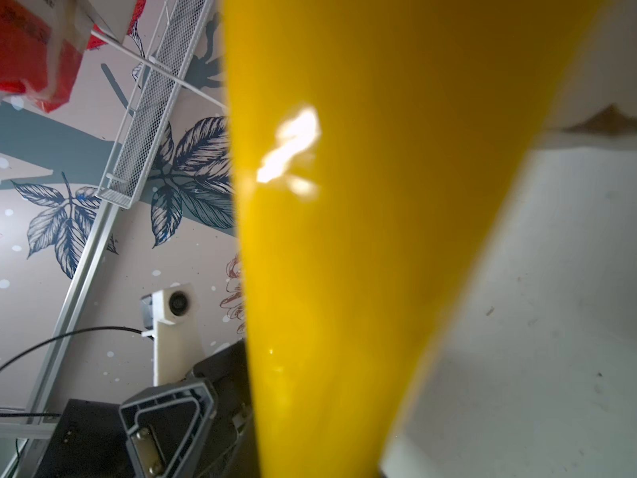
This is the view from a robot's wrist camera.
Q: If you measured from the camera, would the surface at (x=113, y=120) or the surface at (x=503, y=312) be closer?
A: The surface at (x=503, y=312)
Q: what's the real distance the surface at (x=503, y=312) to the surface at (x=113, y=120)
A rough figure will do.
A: 65 centimeters
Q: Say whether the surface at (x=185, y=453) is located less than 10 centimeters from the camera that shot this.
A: Nope
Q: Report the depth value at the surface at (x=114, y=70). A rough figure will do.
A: 47 centimeters
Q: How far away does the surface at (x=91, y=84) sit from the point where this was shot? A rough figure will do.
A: 46 centimeters
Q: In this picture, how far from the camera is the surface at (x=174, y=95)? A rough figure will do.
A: 48 centimeters
